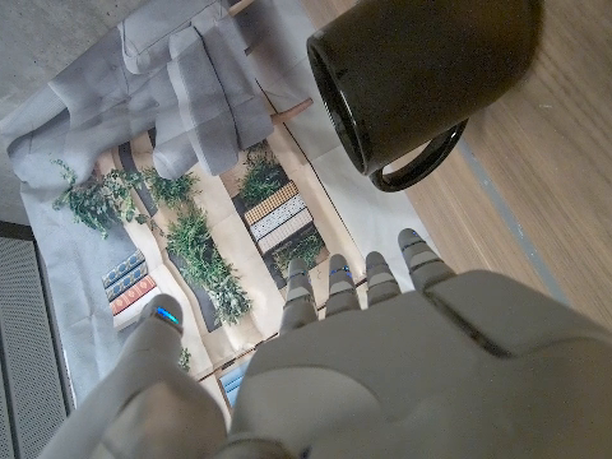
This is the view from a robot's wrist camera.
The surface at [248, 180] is 272 mm above the work surface.
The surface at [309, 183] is 158 mm above the work surface.
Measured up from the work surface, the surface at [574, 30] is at 0 mm.
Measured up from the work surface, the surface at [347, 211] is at 115 mm.
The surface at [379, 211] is 61 mm above the work surface.
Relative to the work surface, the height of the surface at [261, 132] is 205 mm.
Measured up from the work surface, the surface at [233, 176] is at 301 mm.
